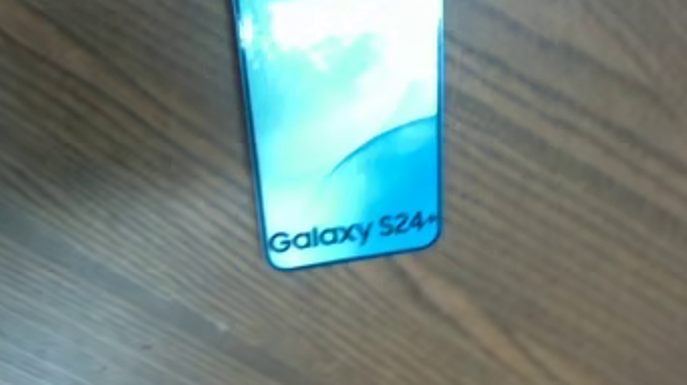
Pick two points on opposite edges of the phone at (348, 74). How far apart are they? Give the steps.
Physical size ≈ 7.5 cm
Edge pixels: (242, 77), (441, 73)
Apparent size = √((441 - 242)² + (77 - 73)²) = 199 px
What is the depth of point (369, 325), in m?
0.297
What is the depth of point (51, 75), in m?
0.229
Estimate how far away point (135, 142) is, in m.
0.244
